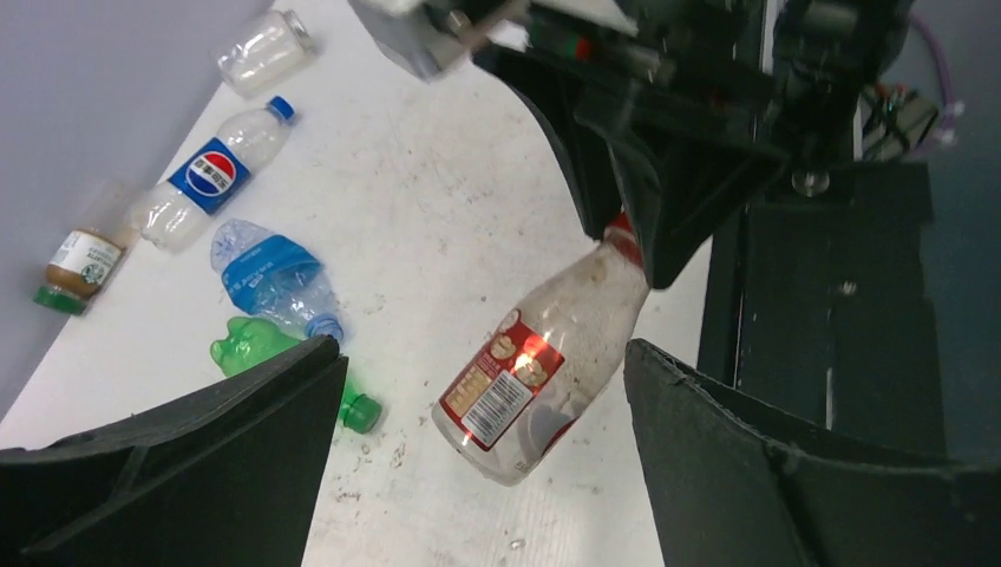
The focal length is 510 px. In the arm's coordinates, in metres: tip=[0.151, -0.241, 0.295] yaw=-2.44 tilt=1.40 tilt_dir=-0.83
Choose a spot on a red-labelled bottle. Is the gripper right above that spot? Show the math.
Red-labelled bottle: pixel (532, 378)
Going straight down, the gripper lands at: (529, 426)
Gap right in the image ≈ 0.003 m
Gap up in the image ≈ 0.019 m
Image right, in the arm's axes = (cos(yaw), sin(yaw)) = (cos(-2.44), sin(-2.44)) = (-0.764, -0.645)
Image up, in the arm's axes = (-sin(yaw), cos(yaw)) = (0.645, -0.764)
Move = gap right × image right + gap up × image up = 0.003 × (-0.764, -0.645) + 0.019 × (0.645, -0.764) = (0.010, -0.016) m
Target = tip + move = (0.151, -0.241) + (0.010, -0.016) = (0.161, -0.257) m
Distance to move = √(0.010² + (-0.016)²) = 0.019 m
Lined up (within 0.02 m)? 0.019 < 0.02, so yes
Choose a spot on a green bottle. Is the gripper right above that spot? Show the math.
Green bottle: pixel (255, 343)
Going straight down, the gripper lands at: (529, 426)
Gap right in the image ≈ -0.263 m
Gap up in the image ≈ 0.118 m
Image right, in the arm's axes = (cos(yaw), sin(yaw)) = (cos(-2.44), sin(-2.44)) = (-0.764, -0.645)
Image up, in the arm's axes = (-sin(yaw), cos(yaw)) = (0.645, -0.764)
Move = gap right × image right + gap up × image up = -0.263 × (-0.764, -0.645) + 0.118 × (0.645, -0.764) = (0.277, 0.079) m
Target = tip + move = (0.151, -0.241) + (0.277, 0.079) = (0.428, -0.162) m
Distance to move = √(0.277² + 0.079²) = 0.288 m
Lined up (within 0.02 m)? 0.288 ≥ 0.02, so no
